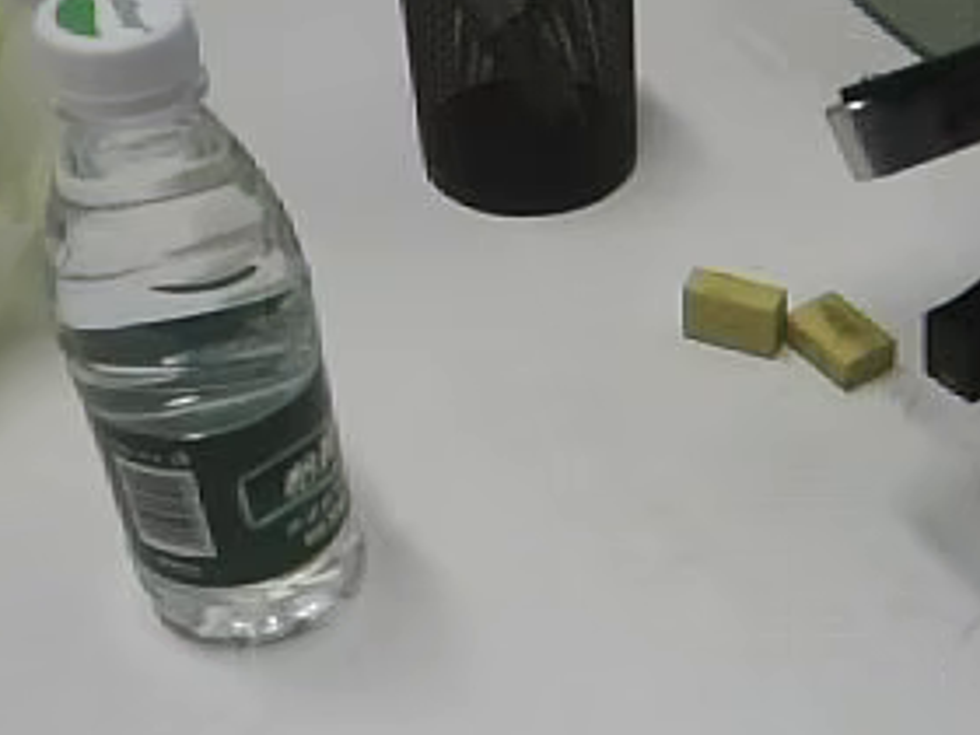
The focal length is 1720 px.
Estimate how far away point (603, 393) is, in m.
0.534
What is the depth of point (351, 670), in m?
0.455
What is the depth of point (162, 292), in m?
0.380
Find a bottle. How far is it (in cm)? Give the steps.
Position in the image: (201, 365)
Endpoints: (56, 336), (314, 284)
Size in the image = sqrt((314 - 56)^2 + (336 - 284)^2) = 263 px
Physical size ≈ 5.8 cm
Depth = focal length * physical size / size in the image = 1720 * 5.8 / 263 = 37.9 cm
